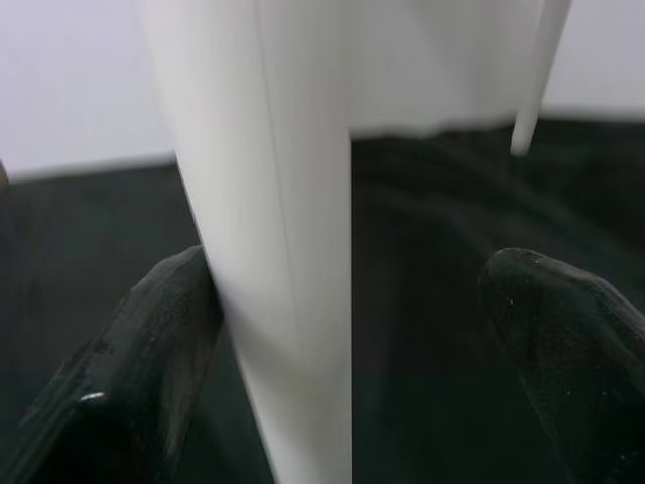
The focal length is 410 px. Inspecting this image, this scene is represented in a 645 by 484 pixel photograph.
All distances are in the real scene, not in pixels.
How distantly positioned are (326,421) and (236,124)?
2.99 inches

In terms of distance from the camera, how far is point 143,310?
0.217ft

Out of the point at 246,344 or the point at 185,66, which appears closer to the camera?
the point at 185,66

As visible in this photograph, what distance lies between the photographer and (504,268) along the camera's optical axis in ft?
0.292

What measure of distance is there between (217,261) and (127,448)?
3.5 cm

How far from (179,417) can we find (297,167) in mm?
45

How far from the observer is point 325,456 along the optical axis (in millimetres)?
112

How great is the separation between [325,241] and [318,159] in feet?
0.059

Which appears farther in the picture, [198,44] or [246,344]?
[246,344]

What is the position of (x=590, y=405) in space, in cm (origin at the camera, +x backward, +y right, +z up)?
(-6.4, 4.2, -2.6)

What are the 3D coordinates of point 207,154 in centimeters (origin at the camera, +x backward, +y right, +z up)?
(-7.0, -2.0, 1.5)

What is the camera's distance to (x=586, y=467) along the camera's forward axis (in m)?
0.065

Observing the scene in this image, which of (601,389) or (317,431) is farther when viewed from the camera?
(317,431)

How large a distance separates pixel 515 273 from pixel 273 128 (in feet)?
0.185

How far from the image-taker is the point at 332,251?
0.085 m

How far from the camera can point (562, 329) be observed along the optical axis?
70mm

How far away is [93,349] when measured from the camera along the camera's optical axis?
0.060 meters

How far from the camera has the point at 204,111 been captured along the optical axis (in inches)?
2.62

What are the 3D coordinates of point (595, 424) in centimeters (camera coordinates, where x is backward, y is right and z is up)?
(-6.4, 4.2, -2.8)

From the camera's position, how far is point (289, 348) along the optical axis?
3.45 inches

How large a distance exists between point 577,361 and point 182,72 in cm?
7.9
